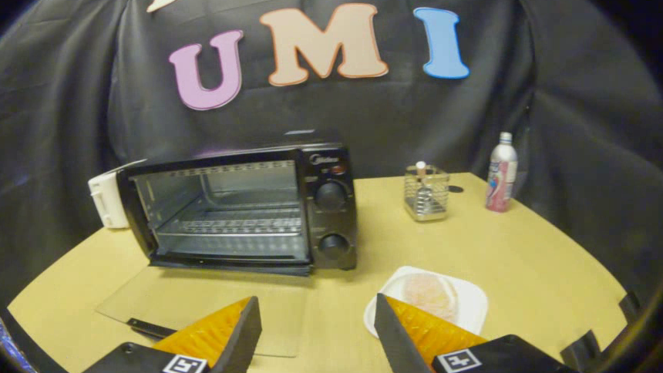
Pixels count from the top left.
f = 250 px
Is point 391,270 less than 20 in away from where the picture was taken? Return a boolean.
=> true
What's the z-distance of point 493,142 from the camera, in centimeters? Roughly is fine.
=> 74 cm
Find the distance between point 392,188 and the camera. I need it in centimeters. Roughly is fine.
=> 69 cm
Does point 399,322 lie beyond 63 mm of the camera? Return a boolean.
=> true
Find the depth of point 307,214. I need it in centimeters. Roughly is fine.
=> 30 cm
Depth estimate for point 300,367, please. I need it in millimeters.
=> 186 mm
